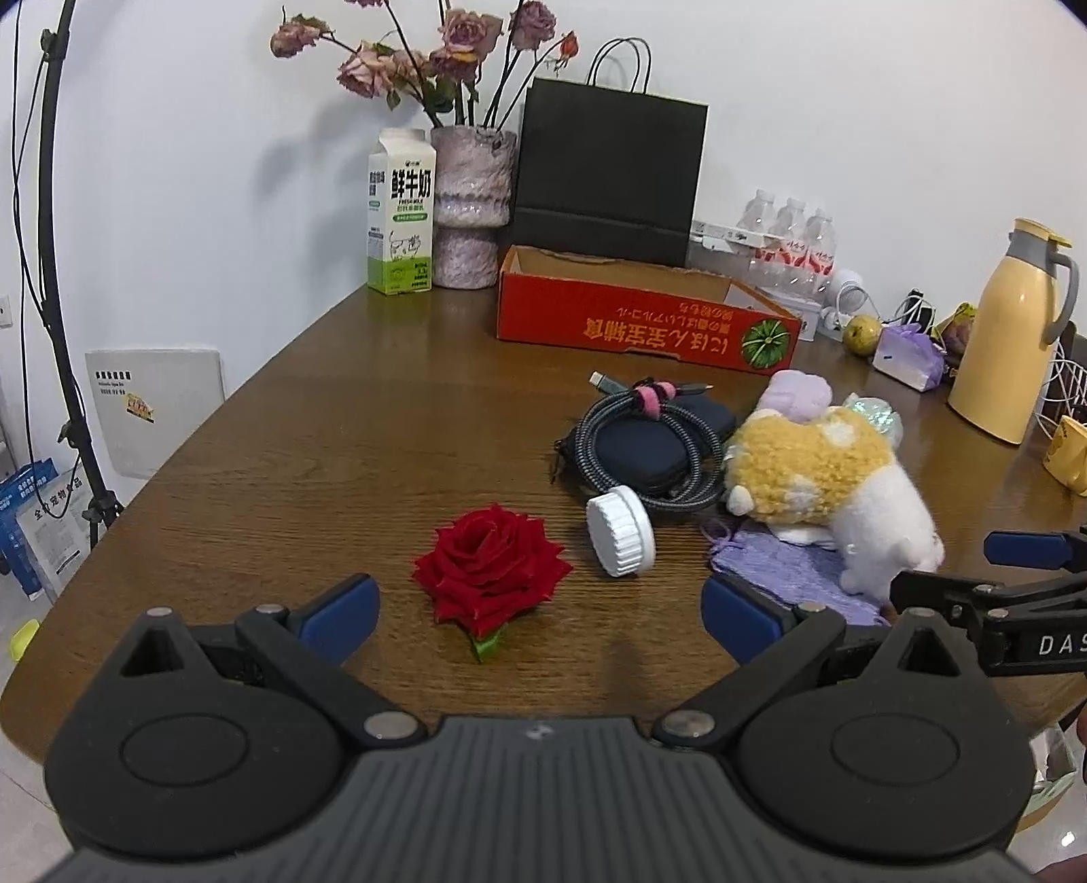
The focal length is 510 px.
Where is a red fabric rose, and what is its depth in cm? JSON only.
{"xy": [491, 571], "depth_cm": 18.3}
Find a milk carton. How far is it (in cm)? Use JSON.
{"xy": [401, 214], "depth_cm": 59.1}
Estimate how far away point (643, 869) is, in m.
0.035
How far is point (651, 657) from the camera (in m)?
0.187
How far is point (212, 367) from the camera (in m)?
0.833
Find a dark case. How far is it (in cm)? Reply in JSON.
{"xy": [649, 439], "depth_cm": 29.1}
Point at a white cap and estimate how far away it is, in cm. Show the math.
Position in the image: (622, 521)
Endpoints: (607, 492), (634, 574)
Size in pixels = √((634 - 607)² + (574 - 492)²) = 86 px
Physical size ≈ 3.7 cm
Depth = focal length × physical size / size in pixels = 510 × 3.7 / 86 = 21.9 cm
